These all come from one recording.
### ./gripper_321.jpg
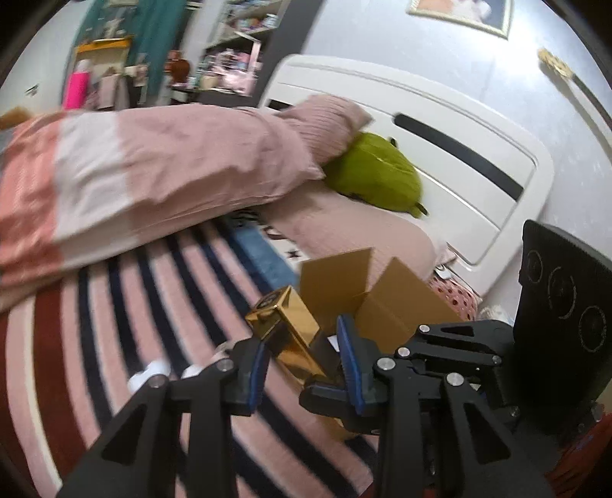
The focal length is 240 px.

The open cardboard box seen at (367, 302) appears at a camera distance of 34.6 centimeters.
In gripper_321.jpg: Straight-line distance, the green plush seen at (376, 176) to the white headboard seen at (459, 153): 31.8 centimeters.
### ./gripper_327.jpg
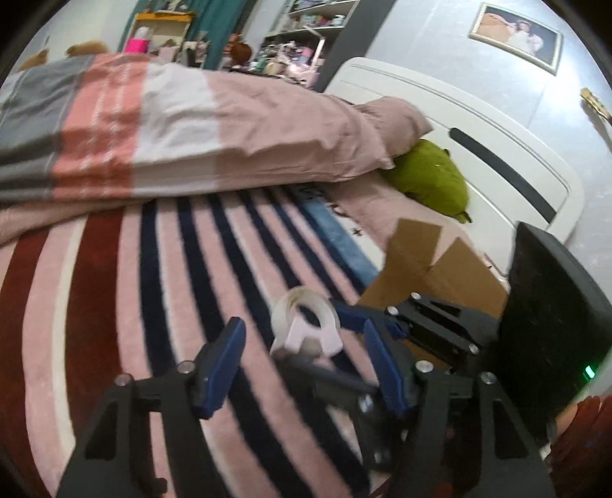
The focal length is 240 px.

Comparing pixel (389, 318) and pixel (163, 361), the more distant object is pixel (163, 361).
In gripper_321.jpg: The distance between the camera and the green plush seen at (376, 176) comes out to 62.2 centimeters.
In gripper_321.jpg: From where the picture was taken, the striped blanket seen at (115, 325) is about 26.0 centimeters away.
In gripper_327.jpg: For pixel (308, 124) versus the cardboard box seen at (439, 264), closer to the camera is the cardboard box seen at (439, 264).
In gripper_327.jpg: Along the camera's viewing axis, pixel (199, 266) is 31.2 centimeters out.
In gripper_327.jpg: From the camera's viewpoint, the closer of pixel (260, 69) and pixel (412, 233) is pixel (412, 233).
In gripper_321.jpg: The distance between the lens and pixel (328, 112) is 52.5 centimeters.
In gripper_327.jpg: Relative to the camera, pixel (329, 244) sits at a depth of 48.2 centimeters.
